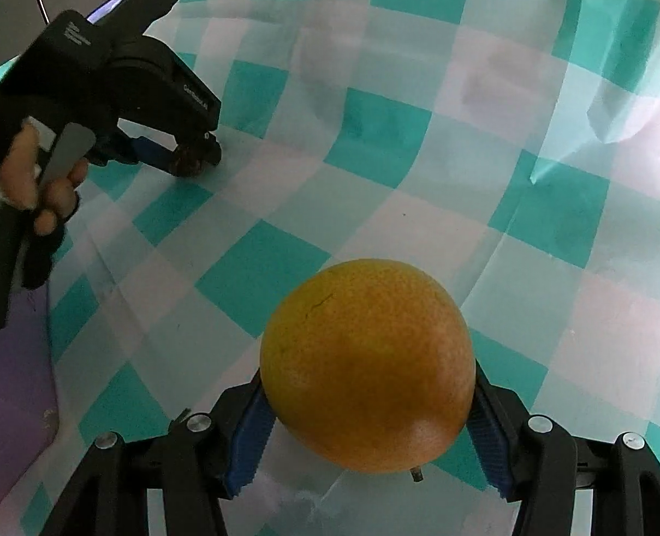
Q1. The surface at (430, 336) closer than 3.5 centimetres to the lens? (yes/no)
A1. no

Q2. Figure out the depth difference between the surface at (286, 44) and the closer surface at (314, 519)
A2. 10.7 centimetres

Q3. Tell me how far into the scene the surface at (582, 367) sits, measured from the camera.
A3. 9.9 centimetres

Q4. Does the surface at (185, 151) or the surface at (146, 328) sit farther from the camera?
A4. the surface at (185, 151)

